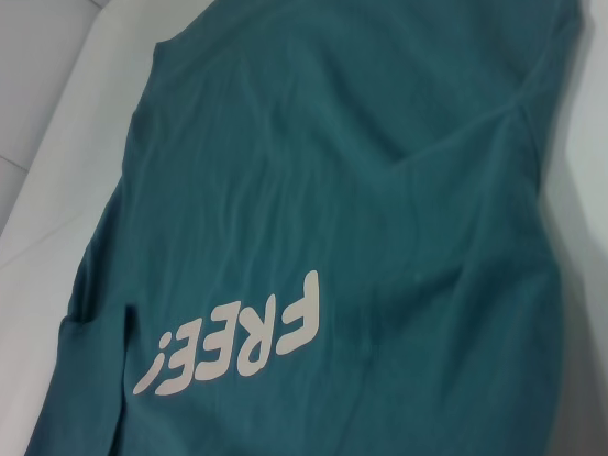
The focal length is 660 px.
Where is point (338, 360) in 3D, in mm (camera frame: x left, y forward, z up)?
(-17, 335, -67)

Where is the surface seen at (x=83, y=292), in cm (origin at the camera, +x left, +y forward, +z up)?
(20.7, 63.2, -6.1)

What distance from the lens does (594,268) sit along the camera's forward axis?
26.3 centimetres

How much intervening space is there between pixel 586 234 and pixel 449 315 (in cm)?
6.6

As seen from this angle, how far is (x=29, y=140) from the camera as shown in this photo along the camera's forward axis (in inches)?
46.39

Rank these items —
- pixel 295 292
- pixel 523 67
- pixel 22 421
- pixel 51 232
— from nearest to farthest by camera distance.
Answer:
pixel 523 67
pixel 295 292
pixel 22 421
pixel 51 232

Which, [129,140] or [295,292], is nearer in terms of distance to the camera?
[295,292]

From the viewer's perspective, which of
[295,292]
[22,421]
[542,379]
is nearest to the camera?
[542,379]

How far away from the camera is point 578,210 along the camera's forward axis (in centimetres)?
28.2

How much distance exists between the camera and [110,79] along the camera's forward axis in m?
1.013

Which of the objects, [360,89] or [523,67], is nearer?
[523,67]

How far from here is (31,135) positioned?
1184 mm

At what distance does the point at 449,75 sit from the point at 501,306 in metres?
0.163

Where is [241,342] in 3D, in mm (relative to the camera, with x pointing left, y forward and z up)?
(39, 411, -71)

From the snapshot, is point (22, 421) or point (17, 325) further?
point (17, 325)

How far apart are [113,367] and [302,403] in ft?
0.782

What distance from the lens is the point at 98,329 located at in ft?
1.905

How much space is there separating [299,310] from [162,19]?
2.291 ft

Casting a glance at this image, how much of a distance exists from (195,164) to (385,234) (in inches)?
11.45

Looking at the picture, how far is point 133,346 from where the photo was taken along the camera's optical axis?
519 millimetres

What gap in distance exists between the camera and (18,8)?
47.87 inches

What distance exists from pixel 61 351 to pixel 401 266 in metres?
0.386

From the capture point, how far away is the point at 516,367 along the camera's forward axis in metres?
0.254
